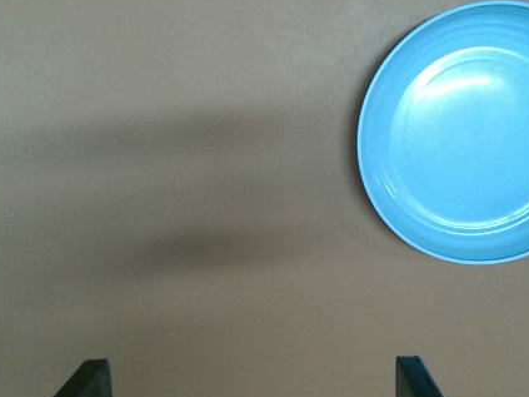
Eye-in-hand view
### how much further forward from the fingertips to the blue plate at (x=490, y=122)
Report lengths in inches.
8.7 inches

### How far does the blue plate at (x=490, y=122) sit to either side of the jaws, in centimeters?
17.2 centimeters to the right

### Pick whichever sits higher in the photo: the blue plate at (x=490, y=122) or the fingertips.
the blue plate at (x=490, y=122)

